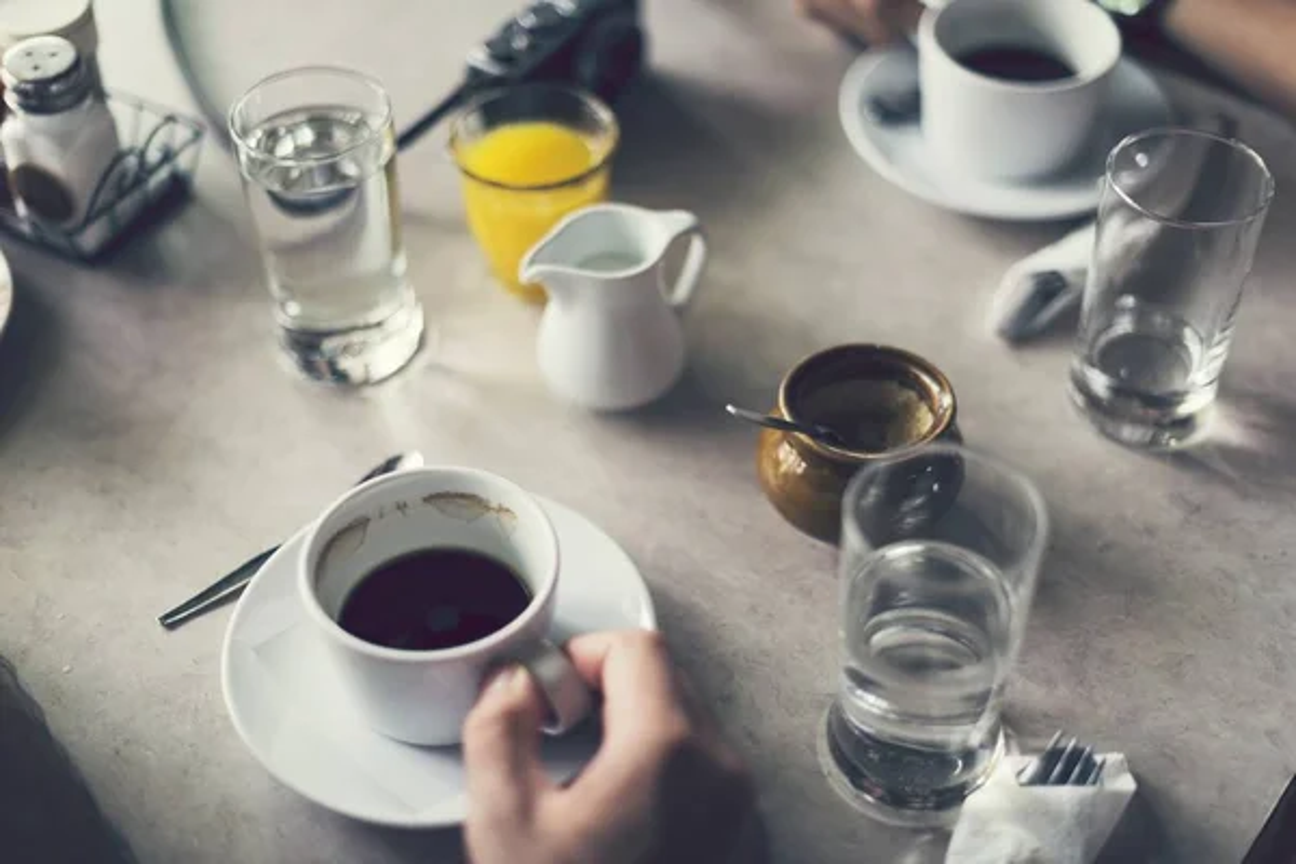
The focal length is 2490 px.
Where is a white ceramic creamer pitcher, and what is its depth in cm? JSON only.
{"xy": [614, 303], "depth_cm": 93.6}
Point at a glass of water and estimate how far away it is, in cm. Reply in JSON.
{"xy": [927, 627], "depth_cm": 84.7}
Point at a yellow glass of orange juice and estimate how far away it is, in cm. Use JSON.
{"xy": [530, 167], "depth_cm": 102.9}
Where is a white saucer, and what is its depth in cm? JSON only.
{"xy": [329, 724], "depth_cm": 83.3}
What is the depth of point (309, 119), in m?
1.00
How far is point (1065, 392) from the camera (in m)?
0.98
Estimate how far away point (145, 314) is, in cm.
102.3
